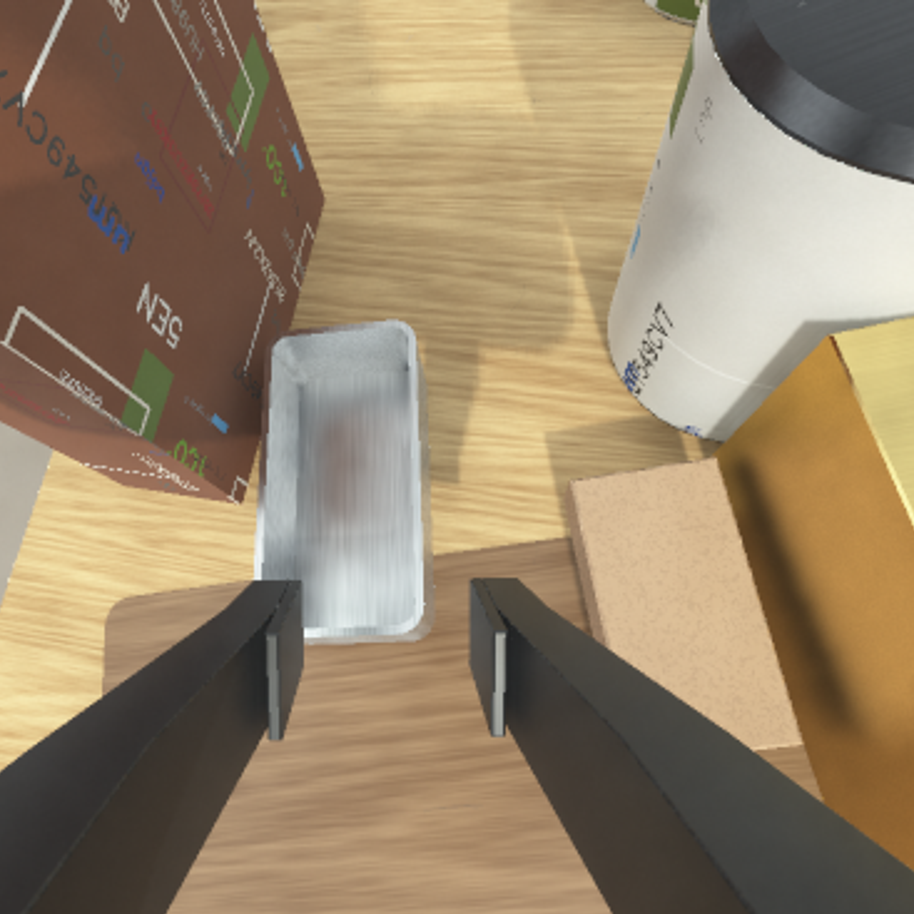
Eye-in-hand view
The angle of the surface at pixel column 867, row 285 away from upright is 0°.
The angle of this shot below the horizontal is 70°.
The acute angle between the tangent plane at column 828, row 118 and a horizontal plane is 45°.
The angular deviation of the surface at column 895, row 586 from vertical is 0°.
